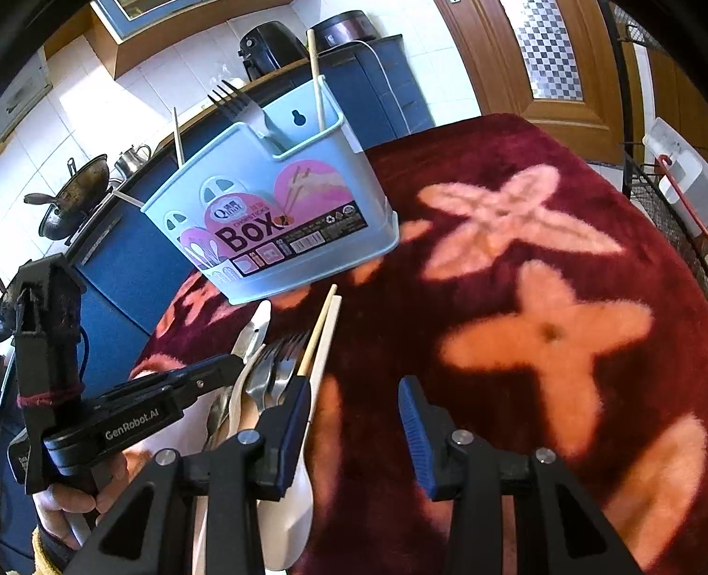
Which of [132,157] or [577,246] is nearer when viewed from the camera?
[577,246]

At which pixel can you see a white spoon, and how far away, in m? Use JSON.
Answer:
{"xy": [287, 515], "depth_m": 0.098}

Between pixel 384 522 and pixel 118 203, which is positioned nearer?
pixel 384 522

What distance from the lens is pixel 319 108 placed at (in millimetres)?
184

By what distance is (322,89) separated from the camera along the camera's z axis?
0.17m

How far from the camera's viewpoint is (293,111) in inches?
7.76

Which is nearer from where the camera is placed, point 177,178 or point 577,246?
point 577,246

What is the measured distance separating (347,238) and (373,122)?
1084 mm

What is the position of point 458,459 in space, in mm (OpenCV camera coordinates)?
(30, 48, 67)

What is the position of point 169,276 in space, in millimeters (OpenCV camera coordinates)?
(-489, -38, 650)

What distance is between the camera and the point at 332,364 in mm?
161

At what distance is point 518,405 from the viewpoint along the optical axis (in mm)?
97

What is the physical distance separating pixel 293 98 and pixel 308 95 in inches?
0.48

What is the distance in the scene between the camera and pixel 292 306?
0.738ft

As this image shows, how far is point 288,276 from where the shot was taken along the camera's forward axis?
0.24m

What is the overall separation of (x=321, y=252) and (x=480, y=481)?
195mm

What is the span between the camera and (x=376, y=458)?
11.1 cm

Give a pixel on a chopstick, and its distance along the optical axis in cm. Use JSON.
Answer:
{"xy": [316, 79], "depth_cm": 17.2}

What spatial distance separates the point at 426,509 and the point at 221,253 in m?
0.23

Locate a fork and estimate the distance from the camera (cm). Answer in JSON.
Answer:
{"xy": [240, 107], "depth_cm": 18.7}
